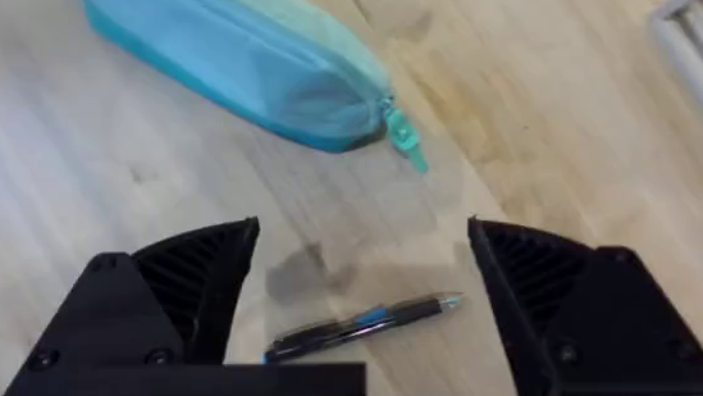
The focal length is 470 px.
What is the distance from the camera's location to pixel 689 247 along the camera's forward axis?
0.339 metres

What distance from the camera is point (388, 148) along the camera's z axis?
347 millimetres

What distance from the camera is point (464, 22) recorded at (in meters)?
0.355

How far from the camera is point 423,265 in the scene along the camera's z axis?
0.340m

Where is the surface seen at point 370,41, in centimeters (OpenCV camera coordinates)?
(1.5, -11.9, 35.4)

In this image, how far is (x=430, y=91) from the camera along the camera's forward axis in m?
0.350

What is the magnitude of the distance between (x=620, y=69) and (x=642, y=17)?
47 mm

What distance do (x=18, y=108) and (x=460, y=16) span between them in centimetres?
33.9

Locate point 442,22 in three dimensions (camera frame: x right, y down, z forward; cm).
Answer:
(7.0, -13.5, 35.5)

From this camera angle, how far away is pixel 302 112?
298 millimetres

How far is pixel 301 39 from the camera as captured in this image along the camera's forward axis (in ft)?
0.849

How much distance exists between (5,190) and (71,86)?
0.293 ft

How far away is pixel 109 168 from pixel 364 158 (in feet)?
0.616

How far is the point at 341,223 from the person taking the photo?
34.3cm

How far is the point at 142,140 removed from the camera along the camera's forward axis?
349 mm

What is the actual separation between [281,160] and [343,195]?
53 millimetres

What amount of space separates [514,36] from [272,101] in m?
0.194

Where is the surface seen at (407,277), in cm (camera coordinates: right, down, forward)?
(4.1, 5.7, 34.0)
